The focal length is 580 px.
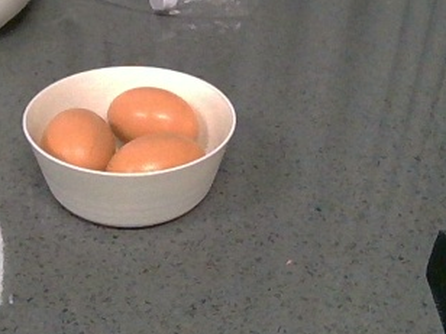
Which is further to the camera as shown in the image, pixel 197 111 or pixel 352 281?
pixel 197 111

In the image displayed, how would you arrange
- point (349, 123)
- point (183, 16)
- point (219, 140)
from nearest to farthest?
point (219, 140)
point (349, 123)
point (183, 16)

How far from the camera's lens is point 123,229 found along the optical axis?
30.9 cm

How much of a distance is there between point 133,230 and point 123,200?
2.8 centimetres

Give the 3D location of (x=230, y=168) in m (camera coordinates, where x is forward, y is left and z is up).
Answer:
(0.362, -0.004, 0.000)

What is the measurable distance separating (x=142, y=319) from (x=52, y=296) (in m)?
0.04

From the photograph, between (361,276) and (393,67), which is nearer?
(361,276)

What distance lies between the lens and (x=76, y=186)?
11.29 inches

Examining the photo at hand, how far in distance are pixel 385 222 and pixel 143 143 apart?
0.457ft

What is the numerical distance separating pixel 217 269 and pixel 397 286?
8.5 cm

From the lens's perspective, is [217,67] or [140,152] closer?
[140,152]

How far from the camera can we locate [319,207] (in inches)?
13.34

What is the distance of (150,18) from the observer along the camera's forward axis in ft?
1.86

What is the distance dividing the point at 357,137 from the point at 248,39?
17.6 cm

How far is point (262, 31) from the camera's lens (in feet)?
1.83

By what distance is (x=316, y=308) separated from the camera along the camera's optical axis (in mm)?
277

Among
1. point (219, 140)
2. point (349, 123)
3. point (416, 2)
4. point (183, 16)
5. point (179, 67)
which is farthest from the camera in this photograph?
point (416, 2)

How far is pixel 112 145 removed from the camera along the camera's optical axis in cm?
31.9

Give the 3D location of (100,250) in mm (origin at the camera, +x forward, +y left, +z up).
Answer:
(294, 63, -43)

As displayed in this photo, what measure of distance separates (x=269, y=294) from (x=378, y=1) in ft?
1.53

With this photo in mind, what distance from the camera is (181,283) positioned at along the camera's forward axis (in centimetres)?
28.1

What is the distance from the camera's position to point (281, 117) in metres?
0.42

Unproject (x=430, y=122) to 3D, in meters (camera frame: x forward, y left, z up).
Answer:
(0.429, -0.144, 0.033)
